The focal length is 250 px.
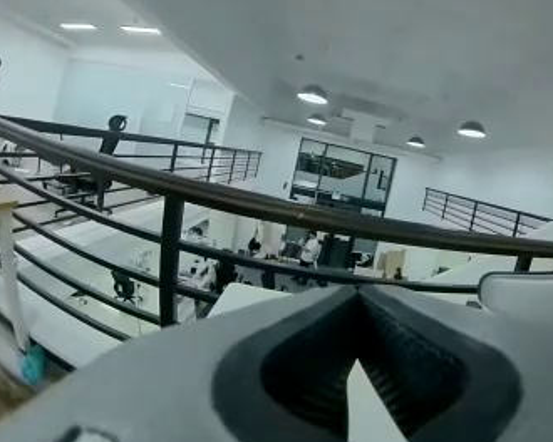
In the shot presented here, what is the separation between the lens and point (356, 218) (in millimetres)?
806

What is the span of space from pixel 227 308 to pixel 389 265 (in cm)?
802.1

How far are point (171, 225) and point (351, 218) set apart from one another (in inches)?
24.60

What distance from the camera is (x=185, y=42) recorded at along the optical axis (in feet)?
8.820

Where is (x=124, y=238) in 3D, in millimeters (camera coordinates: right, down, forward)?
(-1602, 226, 2705)

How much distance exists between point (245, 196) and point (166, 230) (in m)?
0.327

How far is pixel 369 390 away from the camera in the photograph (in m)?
0.453

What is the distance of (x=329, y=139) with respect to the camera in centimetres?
743.6

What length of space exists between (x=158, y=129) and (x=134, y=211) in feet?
10.160

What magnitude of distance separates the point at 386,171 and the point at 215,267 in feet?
18.608

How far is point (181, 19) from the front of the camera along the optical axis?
2.357 meters

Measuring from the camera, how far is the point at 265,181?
321.33 inches

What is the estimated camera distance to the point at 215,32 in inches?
119.99

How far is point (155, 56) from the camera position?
5.003 metres

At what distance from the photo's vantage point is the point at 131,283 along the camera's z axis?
4451 millimetres

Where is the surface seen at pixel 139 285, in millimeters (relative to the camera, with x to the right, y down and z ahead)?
(-2335, 1129, 4408)

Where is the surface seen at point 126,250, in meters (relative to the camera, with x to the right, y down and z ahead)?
(-1.636, 0.356, 2.801)
